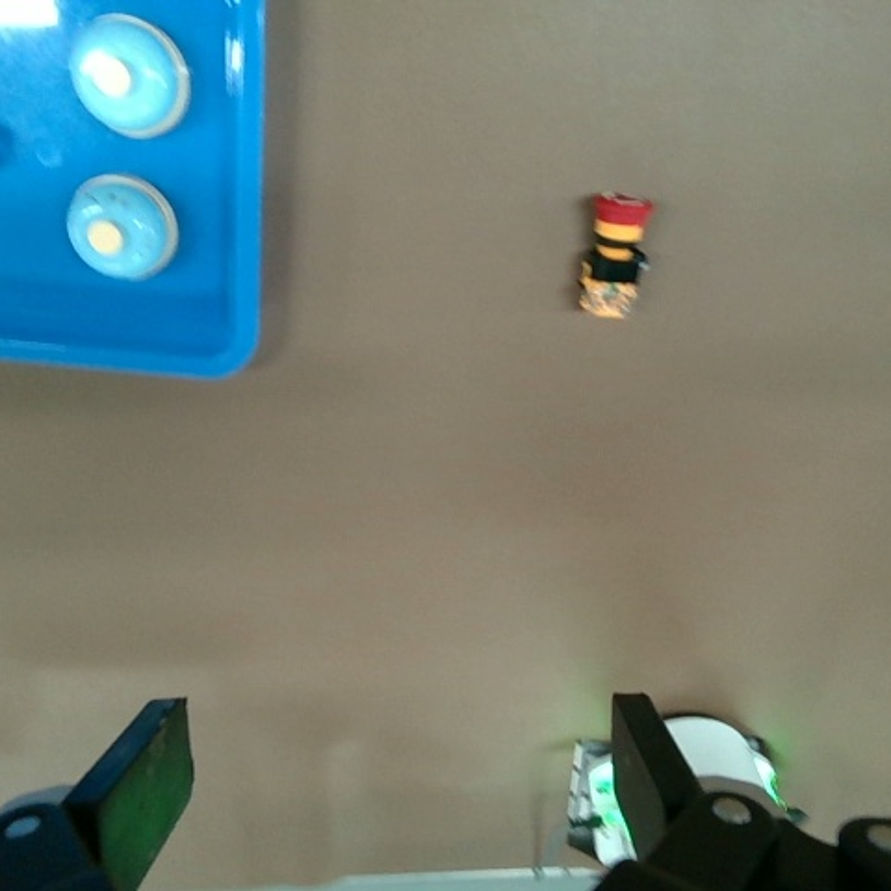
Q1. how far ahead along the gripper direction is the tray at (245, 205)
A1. About 0.307 meters.

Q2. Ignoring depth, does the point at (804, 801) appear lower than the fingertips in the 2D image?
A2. Yes.

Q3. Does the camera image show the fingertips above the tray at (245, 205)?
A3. No.

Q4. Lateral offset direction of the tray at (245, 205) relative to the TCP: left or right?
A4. Left.

